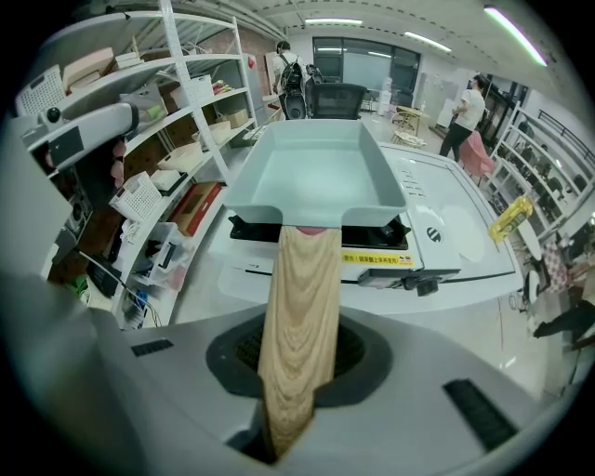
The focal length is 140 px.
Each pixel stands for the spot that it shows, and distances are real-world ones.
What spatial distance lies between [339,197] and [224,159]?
7.457ft

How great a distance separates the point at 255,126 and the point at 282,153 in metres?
2.140

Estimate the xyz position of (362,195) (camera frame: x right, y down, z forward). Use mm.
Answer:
(66, -42, 145)

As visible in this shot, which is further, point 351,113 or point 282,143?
point 351,113

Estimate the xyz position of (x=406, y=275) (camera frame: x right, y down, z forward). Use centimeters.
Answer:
(11.4, 4.5, 12.9)

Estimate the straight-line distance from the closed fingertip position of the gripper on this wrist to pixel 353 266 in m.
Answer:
0.074

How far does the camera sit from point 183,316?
2.823ft

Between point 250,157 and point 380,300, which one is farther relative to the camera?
point 380,300

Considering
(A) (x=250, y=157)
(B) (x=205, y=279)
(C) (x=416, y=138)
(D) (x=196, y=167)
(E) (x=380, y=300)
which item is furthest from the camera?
(C) (x=416, y=138)

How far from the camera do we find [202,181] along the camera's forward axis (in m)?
1.371

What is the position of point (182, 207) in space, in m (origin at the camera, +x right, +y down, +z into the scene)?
(-1.175, -0.261, 1.128)

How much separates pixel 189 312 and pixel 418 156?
174.7 centimetres

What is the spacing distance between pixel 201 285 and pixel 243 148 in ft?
6.604

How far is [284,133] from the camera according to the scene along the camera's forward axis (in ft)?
0.641

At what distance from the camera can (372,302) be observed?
0.187 m

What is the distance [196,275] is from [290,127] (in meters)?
1.385

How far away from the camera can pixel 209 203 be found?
1.227m

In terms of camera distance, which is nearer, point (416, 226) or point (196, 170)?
point (416, 226)

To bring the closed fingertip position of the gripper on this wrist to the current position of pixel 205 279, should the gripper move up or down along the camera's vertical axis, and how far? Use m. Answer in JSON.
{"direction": "down", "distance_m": 0.340}

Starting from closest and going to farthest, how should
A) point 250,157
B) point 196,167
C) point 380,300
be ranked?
point 250,157 → point 380,300 → point 196,167

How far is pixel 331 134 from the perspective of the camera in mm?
188

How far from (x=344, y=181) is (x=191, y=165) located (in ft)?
3.857

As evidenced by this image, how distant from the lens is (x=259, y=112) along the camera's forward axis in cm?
174.3

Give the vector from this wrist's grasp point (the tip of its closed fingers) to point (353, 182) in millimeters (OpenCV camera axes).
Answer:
(68, -113, 47)

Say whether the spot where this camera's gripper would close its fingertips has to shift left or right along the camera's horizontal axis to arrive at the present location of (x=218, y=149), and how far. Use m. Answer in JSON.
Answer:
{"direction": "left", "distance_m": 0.792}

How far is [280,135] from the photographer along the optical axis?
0.649 feet

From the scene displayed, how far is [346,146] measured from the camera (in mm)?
189
